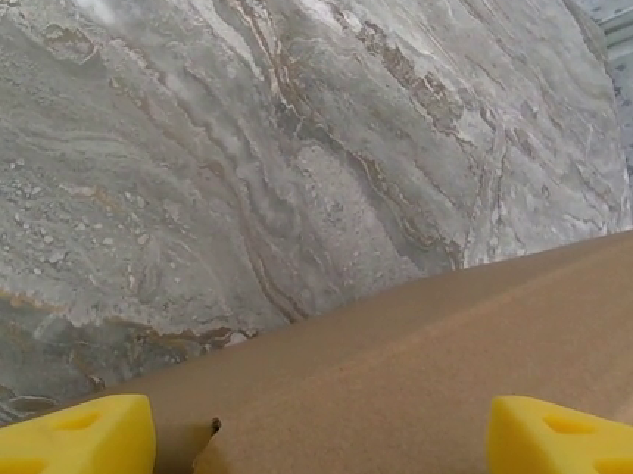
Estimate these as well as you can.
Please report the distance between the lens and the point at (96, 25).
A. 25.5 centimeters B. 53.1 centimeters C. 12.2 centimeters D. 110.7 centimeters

A

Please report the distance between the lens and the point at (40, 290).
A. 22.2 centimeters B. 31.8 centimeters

A

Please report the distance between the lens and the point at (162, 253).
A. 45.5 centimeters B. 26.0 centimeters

B

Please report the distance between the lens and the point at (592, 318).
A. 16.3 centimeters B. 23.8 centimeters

A

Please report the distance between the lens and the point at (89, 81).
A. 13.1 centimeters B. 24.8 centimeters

B

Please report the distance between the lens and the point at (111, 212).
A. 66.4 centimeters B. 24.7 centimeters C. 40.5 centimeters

B

